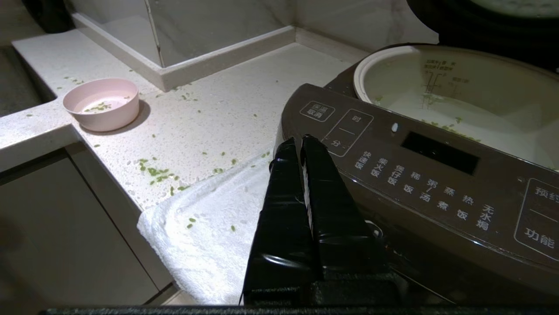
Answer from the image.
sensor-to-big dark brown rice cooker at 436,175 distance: 17 cm
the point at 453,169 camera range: 17 cm
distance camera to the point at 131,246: 81 cm
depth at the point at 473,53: 36 cm
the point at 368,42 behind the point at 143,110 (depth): 14 cm
